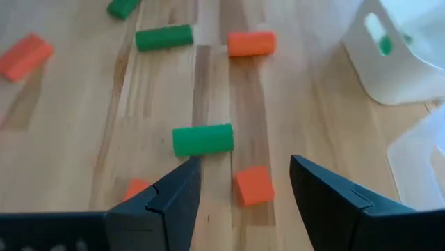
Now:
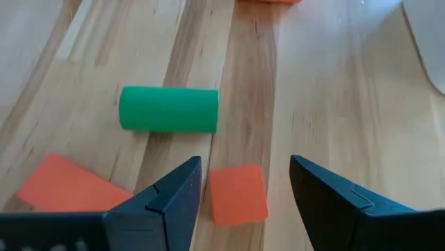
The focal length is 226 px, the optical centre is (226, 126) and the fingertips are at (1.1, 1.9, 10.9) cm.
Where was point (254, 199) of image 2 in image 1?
[265, 185]
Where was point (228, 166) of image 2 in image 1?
[244, 169]
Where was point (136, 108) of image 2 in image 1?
[182, 142]
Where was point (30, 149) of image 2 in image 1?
[115, 179]
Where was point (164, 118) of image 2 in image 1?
[201, 146]
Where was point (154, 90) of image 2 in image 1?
[189, 129]
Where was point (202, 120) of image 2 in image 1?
[224, 143]
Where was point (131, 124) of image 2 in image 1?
[181, 153]
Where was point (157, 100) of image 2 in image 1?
[194, 134]
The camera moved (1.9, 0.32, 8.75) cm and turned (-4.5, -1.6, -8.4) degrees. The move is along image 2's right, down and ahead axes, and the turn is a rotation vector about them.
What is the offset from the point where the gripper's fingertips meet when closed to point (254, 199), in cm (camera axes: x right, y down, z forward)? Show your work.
Match in image 1: (265, 185)
Lens distortion: small
Corrected for the turn = (265, 185) rotated by (4.5, 1.6, 8.4) degrees = (263, 172)
Disparity in y = 172 - 199 = -27 px
Pixels from centre = 172 - 126 = 46 px
Depth = (focal length * move down - pixels from centre * move ahead) / disparity = (226 * 0.32 - 46 * 8.75) / (-27) = (72.32 - 402.5) / (-27) = -330.18 / (-27) = 12.2 cm
Right of the camera = (x - centre x) * depth / focal length = (254 - 226) * 12.2 / 226 = 1.5 cm
Down from the camera = (y - centre y) * depth / focal length = (199 - 126) * 12.2 / 226 = 3.9 cm
Offset = (right, down, depth) - fingertips = (1.5, 3.9, 12.2) - (1.1, 1.9, 10.9) = (0.4, 2.0, 1.3) cm
Is that point where the fingertips would close? no
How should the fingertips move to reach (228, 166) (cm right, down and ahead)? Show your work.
Match in image 1: (244, 169)
Lens distortion: small
Corrected for the turn = (244, 169) rotated by (4.5, 1.6, 8.4) degrees = (245, 154)
Disparity in x = 245 - 228 = 17 px
Pixels from centre = 245 - 226 = 19 px
Depth = (focal length * move right - pixels from centre * move ahead) / disparity = (226 * 1.9 - 19 * 8.75) / 17 = (429.4 - 166.25) / 17 = 263.15 / 17 = 15.5 cm
Right of the camera = (x - centre x) * depth / focal length = (228 - 226) * 15.5 / 226 = 0.1 cm
Down from the camera = (y - centre y) * depth / focal length = (166 - 126) * 15.5 / 226 = 2.7 cm
Offset = (right, down, depth) - fingertips = (0.1, 2.7, 15.5) - (1.1, 1.9, 10.9) = (-1.0, 0.8, 4.6) cm
Is that point where the fingertips would close? no
